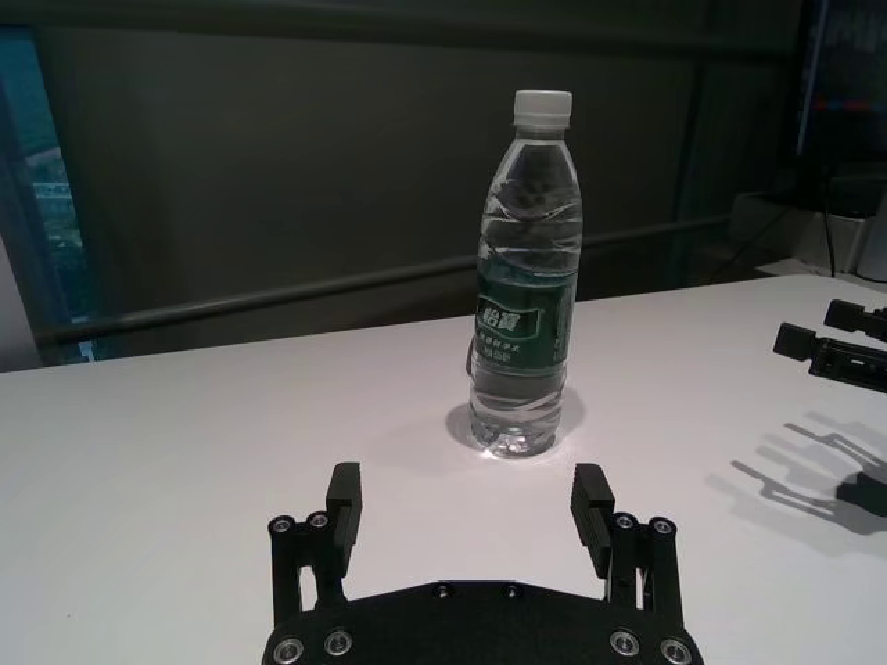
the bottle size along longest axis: 225 millimetres
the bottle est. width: 59 millimetres
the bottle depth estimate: 307 millimetres
